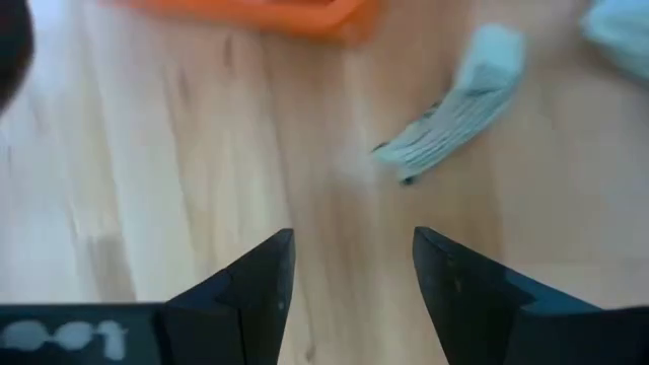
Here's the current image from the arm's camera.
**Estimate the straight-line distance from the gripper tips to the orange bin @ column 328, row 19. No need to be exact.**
~7 cm.

